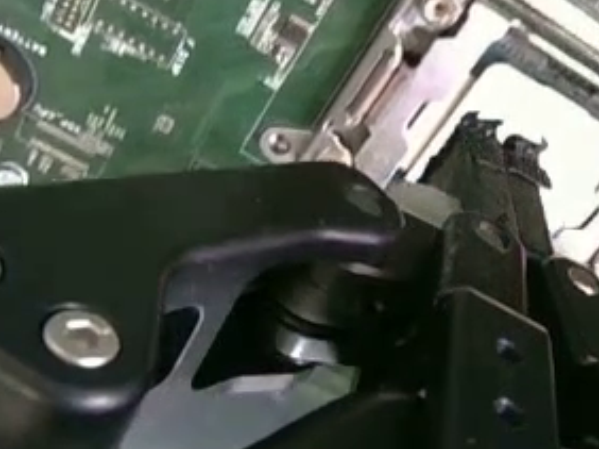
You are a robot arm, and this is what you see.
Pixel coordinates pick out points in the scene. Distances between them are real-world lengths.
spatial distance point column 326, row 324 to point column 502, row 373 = 2.9 cm
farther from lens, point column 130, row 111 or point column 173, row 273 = point column 130, row 111
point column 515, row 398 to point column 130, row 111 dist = 14.7 cm
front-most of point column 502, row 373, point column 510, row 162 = point column 502, row 373
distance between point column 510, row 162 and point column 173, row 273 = 8.5 cm
